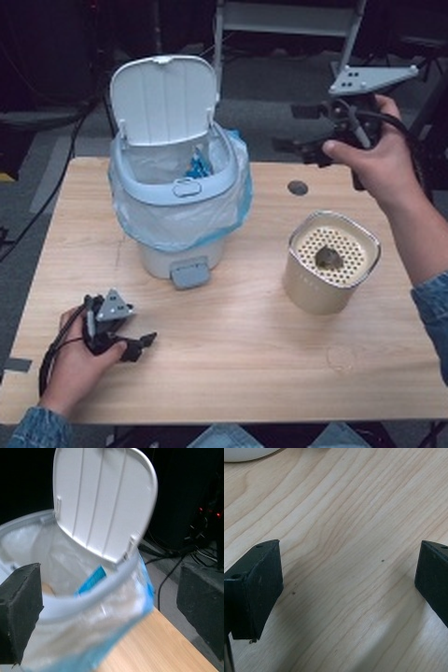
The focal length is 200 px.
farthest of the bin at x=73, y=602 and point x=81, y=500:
point x=81, y=500
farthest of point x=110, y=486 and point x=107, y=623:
point x=110, y=486
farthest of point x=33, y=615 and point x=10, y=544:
point x=10, y=544
